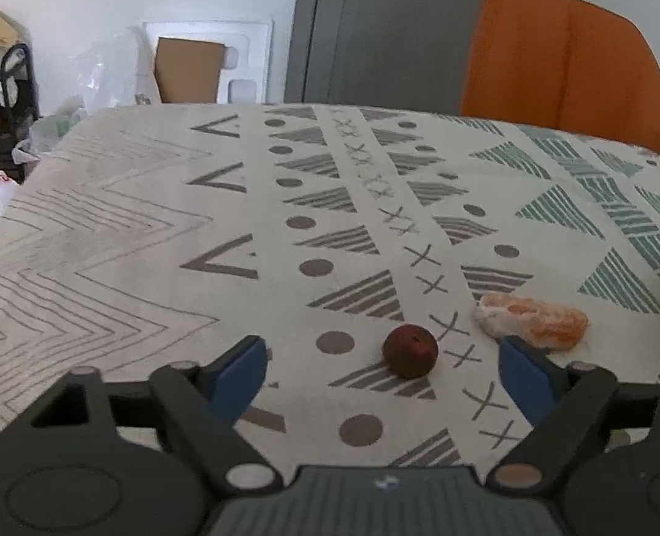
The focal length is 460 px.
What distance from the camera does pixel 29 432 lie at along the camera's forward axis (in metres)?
0.066

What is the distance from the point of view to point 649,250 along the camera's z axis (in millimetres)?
312

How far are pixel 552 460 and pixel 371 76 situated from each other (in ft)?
5.462

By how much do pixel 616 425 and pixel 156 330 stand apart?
0.194m

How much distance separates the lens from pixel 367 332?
22.6 cm

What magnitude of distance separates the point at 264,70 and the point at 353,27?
0.346 m

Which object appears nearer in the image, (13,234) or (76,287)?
(76,287)

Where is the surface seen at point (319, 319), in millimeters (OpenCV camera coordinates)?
(-5, 25, 227)

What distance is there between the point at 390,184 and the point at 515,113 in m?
0.438

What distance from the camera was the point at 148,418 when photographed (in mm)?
92

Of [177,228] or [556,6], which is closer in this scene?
[177,228]

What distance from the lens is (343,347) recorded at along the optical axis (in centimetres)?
21.7

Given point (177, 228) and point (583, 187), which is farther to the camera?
point (583, 187)

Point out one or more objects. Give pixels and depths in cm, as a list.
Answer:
- chair (562, 65): 67.0 cm
- tablecloth (145, 255): 24.7 cm

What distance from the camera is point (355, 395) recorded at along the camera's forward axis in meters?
0.198

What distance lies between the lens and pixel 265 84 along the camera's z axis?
1.524m

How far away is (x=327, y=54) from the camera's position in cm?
148.9

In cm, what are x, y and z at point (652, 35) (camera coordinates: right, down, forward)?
(86.0, -62.7, 88.8)
